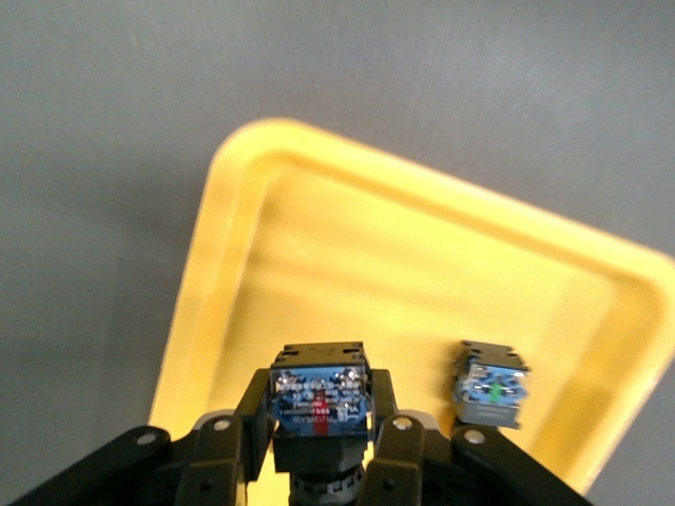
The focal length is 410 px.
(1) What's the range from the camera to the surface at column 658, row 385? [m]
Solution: 0.260 m
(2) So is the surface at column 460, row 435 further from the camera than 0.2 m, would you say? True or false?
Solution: False
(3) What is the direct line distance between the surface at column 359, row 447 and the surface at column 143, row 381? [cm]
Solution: 19.3 cm
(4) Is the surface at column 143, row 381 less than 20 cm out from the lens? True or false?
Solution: False
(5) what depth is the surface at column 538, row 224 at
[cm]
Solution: 20.6 cm
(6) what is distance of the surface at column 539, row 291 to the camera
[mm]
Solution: 246 mm
